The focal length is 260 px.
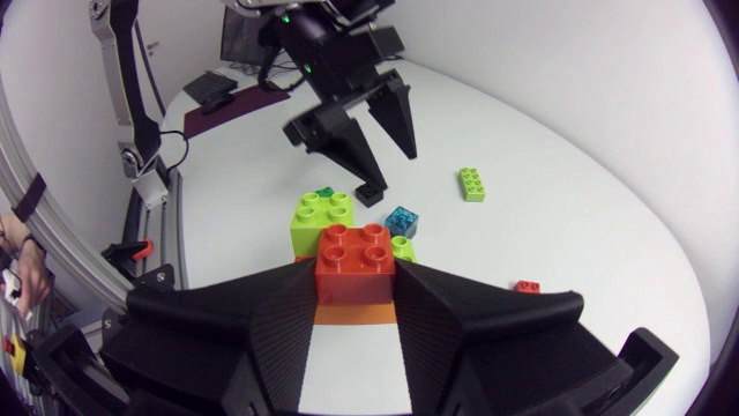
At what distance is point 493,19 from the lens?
1.875 feet

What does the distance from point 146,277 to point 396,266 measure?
0.356m

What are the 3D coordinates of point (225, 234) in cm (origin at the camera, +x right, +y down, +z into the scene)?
(-21.0, 6.2, 37.2)

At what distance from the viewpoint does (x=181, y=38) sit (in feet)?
5.880

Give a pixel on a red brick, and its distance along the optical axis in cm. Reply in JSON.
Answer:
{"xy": [356, 253], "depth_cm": 10.6}

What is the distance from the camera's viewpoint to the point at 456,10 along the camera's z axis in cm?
66.3

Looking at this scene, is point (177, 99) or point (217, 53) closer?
point (177, 99)

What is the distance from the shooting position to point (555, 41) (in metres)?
0.442

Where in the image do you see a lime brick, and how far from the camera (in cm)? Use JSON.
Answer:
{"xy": [323, 217], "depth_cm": 13.3}

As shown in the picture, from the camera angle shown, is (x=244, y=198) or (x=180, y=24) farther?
(x=180, y=24)

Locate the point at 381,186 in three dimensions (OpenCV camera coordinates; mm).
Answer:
(21, -8, 251)

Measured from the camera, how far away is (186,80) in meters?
2.090

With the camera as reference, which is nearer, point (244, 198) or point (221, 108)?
point (244, 198)

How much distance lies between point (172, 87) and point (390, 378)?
2.977 m

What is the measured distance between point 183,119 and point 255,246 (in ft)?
2.245

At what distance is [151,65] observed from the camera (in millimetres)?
1760

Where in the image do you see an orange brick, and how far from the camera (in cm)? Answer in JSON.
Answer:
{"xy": [352, 314], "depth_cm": 12.3}

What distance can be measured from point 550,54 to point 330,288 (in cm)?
75.3

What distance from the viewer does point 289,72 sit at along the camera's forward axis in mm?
952

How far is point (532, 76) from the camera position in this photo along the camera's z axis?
562 millimetres
